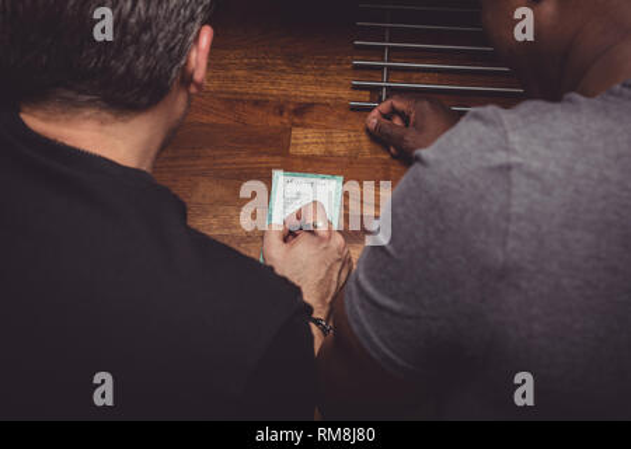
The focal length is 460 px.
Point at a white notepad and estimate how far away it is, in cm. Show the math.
Position in the image: (304, 195)
Edge pixels: (271, 197), (341, 192)
Size in the image = sqrt((341 - 271)^2 + (197 - 192)^2) = 70 px
Actual size ≈ 9.3 cm
Distance from the camera = focal length * actual size / size in the image = 460 * 9.3 / 70 = 61.1 cm
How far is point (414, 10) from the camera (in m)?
0.63
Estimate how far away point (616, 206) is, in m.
0.31
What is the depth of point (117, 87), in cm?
38.2
